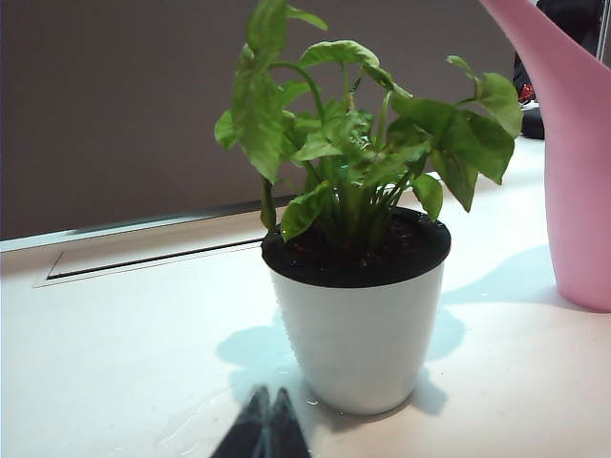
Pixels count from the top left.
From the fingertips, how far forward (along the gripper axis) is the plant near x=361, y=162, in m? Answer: 0.159 meters
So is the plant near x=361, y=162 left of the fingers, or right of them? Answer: Right
